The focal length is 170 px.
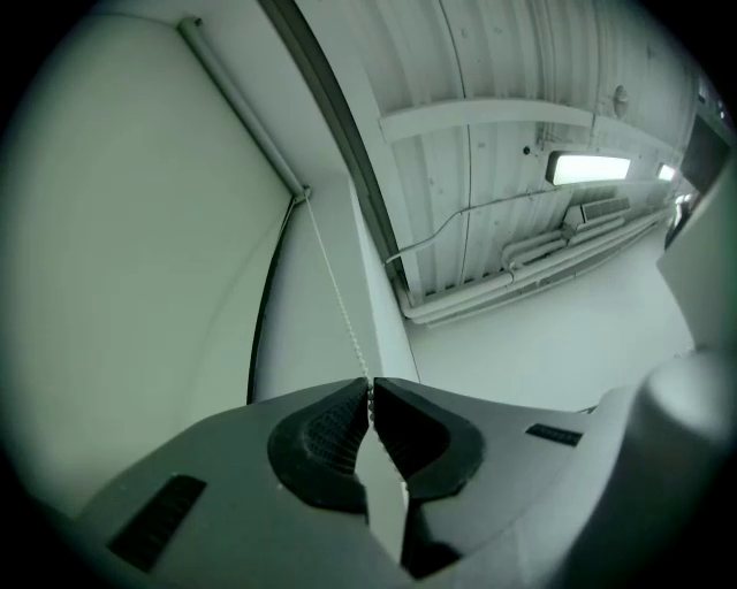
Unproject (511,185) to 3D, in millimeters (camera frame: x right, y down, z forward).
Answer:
(1001, -780, 916)

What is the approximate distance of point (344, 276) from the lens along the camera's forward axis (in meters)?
0.30

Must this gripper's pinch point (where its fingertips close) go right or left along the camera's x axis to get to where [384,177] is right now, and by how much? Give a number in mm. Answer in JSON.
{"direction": "right", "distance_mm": 49}

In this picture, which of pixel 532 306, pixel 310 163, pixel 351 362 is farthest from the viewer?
pixel 532 306

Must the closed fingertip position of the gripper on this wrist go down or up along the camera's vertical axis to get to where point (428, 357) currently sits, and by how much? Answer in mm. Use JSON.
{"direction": "down", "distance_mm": 537}

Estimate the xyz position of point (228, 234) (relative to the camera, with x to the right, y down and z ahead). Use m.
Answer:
(-0.268, -0.114, 0.263)

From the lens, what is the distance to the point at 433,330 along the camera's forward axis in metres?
1.65

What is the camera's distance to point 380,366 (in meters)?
0.20

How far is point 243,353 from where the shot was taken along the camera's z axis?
0.24 meters

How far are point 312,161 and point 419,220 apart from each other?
822 millimetres

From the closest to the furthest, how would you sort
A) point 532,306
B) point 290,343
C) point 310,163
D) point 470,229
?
point 290,343, point 310,163, point 470,229, point 532,306

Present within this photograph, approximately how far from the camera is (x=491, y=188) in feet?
3.08

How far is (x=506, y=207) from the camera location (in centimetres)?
106.2

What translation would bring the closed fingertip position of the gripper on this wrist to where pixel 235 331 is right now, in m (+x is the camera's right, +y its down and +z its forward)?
(-0.228, 0.007, 0.127)

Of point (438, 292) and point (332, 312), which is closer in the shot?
point (332, 312)

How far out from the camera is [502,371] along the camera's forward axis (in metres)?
1.29

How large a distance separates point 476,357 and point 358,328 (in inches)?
64.11

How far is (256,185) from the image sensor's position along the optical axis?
363mm

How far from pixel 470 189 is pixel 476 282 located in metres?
1.10

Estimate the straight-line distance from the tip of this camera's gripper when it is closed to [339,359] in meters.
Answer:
0.13

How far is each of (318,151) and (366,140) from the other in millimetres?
207

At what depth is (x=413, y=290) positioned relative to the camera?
143.0 centimetres

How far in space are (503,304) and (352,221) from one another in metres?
1.82

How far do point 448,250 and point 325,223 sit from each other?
1260 mm

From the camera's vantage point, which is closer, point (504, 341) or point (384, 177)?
point (384, 177)

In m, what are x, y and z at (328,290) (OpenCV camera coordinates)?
(-0.074, -0.007, 0.295)
